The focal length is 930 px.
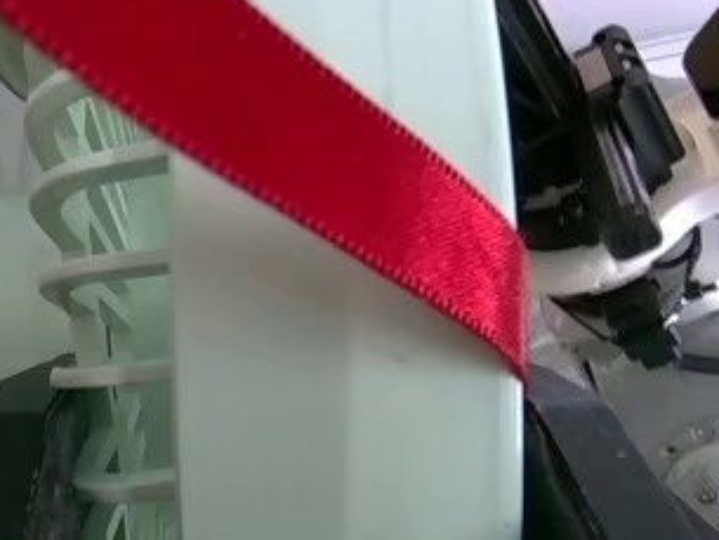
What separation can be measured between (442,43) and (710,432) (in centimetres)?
24.8

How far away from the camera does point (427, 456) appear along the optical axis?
0.202 feet

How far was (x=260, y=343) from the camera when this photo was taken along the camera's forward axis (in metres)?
0.061

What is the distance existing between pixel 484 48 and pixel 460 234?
17 mm

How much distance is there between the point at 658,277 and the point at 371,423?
22.9cm

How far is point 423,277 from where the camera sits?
6.0 centimetres

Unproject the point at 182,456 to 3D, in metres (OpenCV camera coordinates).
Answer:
(-0.012, 0.013, 0.061)

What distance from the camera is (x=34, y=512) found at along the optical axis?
60mm

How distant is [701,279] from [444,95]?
22.8 cm

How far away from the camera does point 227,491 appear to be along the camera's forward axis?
0.060m

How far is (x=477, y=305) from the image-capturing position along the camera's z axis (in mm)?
62

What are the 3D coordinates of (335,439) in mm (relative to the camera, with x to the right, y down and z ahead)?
(-2, 11, 60)

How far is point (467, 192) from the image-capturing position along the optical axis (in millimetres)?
63

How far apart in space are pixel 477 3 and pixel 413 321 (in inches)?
1.03

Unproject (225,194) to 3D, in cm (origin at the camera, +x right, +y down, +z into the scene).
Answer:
(-0.9, -0.5, 6.1)

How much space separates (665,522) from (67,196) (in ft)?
0.169

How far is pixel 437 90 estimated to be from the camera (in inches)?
2.67

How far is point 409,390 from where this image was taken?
62mm
